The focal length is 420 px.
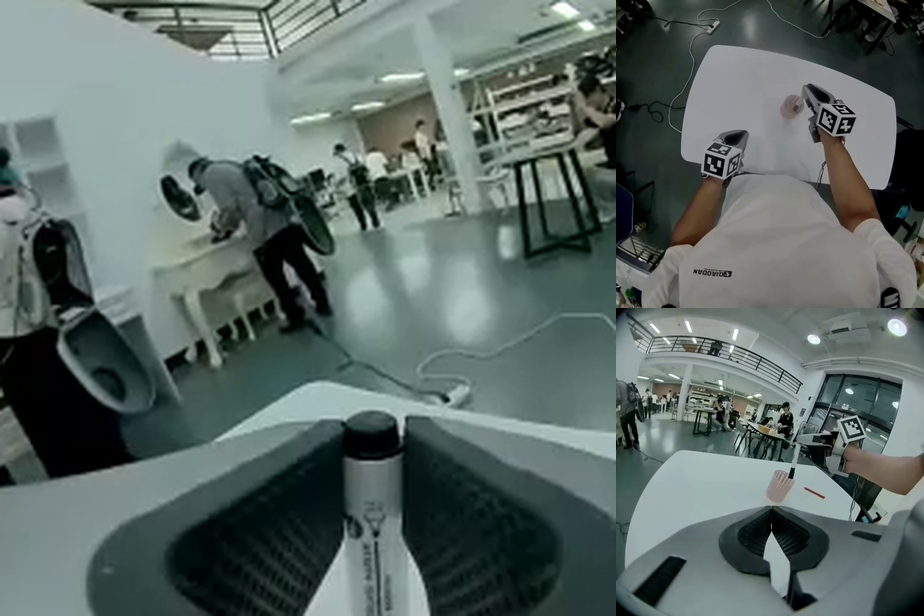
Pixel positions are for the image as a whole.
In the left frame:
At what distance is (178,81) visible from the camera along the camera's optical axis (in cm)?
307.3

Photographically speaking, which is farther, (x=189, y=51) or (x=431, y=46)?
(x=431, y=46)

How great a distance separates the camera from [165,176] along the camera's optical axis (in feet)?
9.765

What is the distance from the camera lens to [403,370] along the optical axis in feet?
6.764

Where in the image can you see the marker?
(370, 580)

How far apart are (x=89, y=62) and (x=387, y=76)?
3749 mm

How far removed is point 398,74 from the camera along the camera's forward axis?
485.4cm

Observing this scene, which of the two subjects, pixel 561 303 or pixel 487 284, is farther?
pixel 487 284

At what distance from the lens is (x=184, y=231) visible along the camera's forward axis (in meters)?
3.101

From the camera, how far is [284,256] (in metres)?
3.097

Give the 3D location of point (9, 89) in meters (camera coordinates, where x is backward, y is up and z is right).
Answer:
(-2.153, 1.225, -1.908)

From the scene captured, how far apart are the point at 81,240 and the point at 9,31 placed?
1.452m

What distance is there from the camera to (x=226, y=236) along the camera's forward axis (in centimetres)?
307.7

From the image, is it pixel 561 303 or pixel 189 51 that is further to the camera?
pixel 189 51

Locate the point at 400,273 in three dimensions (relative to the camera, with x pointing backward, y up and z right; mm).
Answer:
(-3448, 277, 770)

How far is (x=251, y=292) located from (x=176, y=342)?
0.673 metres

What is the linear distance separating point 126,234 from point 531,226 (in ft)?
10.606

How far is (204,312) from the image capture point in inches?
117.39
